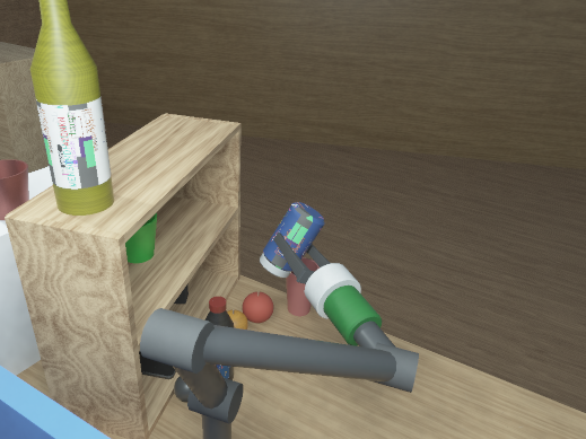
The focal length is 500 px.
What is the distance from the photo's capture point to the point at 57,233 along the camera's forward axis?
630 millimetres

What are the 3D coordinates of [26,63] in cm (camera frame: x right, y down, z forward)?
(-96.8, -56.5, 177.1)

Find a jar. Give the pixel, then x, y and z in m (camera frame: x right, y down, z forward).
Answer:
(295, 235), at (0.003, 0.028, 0.878)

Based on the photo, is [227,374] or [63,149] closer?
[63,149]

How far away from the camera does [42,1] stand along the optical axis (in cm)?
54.7

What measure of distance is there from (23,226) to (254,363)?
1.169 ft

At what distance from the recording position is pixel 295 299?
1071 mm

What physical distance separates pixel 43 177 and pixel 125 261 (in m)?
0.468

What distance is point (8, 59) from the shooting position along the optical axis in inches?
68.96

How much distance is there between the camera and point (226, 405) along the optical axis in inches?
25.09

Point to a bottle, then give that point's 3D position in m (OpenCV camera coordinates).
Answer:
(69, 103), at (-0.266, -0.138, 0.583)

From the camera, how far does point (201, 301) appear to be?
1098mm

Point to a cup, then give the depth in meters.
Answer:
(6, 189), 0.798 meters

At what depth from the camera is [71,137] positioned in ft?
1.975

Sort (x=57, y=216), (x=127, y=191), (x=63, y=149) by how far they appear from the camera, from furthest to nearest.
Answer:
(x=127, y=191)
(x=57, y=216)
(x=63, y=149)

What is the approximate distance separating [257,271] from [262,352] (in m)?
2.304

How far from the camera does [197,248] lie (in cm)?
94.2

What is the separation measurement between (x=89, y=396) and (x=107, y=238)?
31.8cm

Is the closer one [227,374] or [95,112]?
[95,112]

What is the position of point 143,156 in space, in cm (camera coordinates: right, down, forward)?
(-25.4, -10.7, 83.9)
